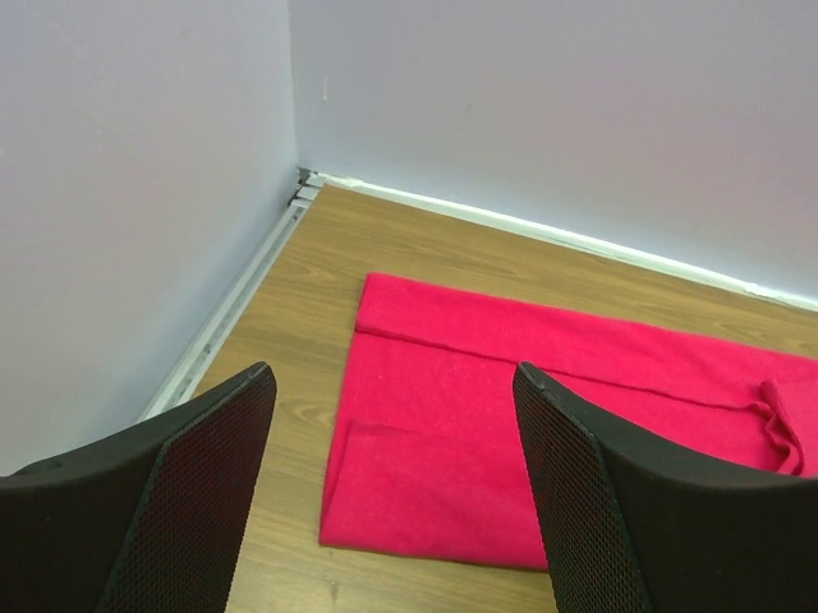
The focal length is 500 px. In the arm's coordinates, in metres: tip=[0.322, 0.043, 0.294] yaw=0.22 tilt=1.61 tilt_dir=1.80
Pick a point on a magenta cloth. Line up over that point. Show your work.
Magenta cloth: pixel (427, 479)
Going straight down, the gripper lands at: (353, 597)
Gap right in the image ≈ 0.053 m
Gap up in the image ≈ 0.087 m
Image right, in the arm's axes = (cos(yaw), sin(yaw)) = (cos(0.22), sin(0.22)) = (0.976, 0.218)
Image up, in the arm's axes = (-sin(yaw), cos(yaw)) = (-0.218, 0.976)
Move = gap right × image right + gap up × image up = 0.053 × (0.976, 0.218) + 0.087 × (-0.218, 0.976) = (0.033, 0.096) m
New position = tip + move = (0.322, 0.043) + (0.033, 0.096) = (0.355, 0.139) m
Length of the move = √(0.033² + 0.096²) = 0.102 m
Lined up already (within 0.02 m)? 0.102 ≥ 0.02, so no
